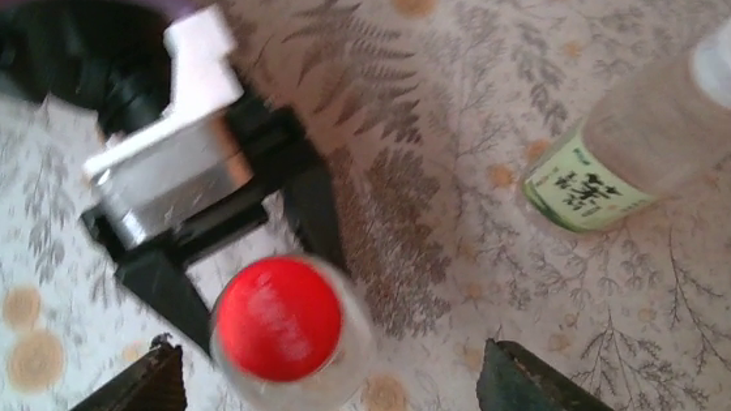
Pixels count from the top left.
How long is a straight line from the fingertips to the red cap at pixel [278, 317] in centimetres?
Approximately 2.6 centimeters.
